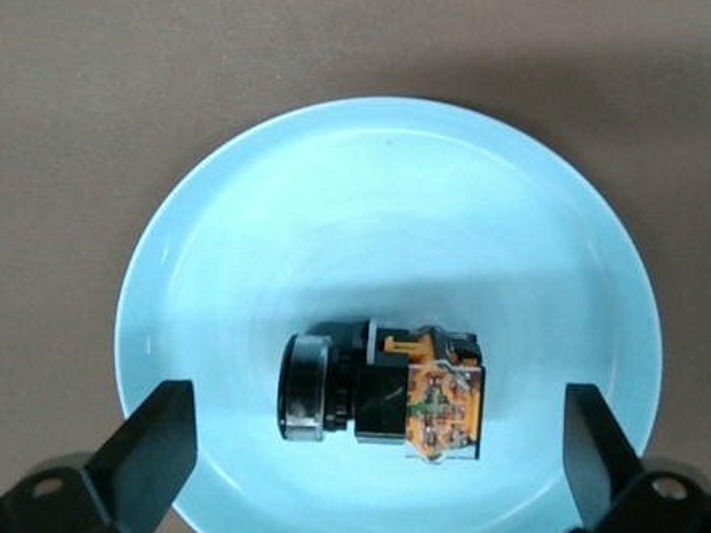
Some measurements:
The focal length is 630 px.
To move toward the blue plate at x=383, y=193, should the gripper go up or down in the image?
a. up b. down
-> a.
Ignoring left and right, is the blue plate at x=383, y=193 up or down from the orange switch at x=383, y=393 in the picture?
a. up b. down
-> a.
Moving 50 millimetres along the pointing direction, do the gripper's fingertips overshoot the orange switch at x=383, y=393?
a. Yes b. No
-> a.
